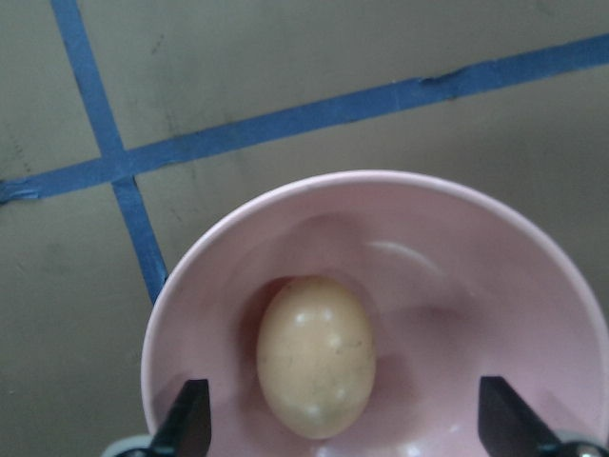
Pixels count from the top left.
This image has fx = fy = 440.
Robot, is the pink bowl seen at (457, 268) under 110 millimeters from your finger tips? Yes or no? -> yes
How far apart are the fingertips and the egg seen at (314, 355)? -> around 0.022 meters
